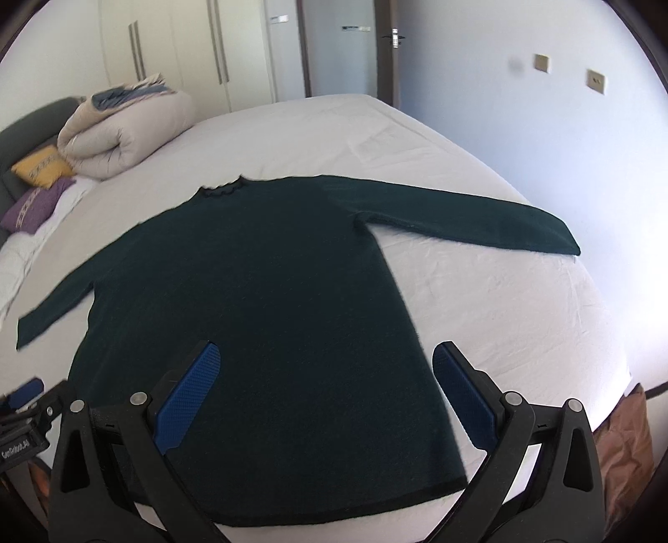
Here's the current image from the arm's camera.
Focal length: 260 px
Of the spot at (140, 249) and the spot at (227, 179), the camera is closer to the spot at (140, 249).
The direct distance between the spot at (534, 194) and the spot at (183, 201) works out to 1.574 m.
The straight-line distance between the spot at (227, 179) and the spot at (183, 258) is 0.349 m.
The camera sees the spot at (183, 258) at a depth of 0.432 m.
